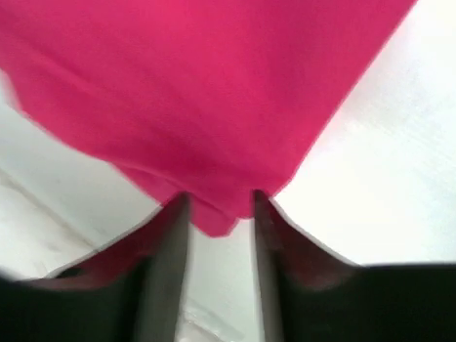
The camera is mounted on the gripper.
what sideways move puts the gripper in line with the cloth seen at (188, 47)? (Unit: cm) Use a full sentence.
The arm's lateral step to align the jaws with the cloth seen at (188, 47) is 2.3 cm to the left.

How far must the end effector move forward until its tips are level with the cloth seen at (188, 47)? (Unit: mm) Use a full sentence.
Looking down the gripper's axis, the fingertips are behind the cloth seen at (188, 47) by 121 mm.

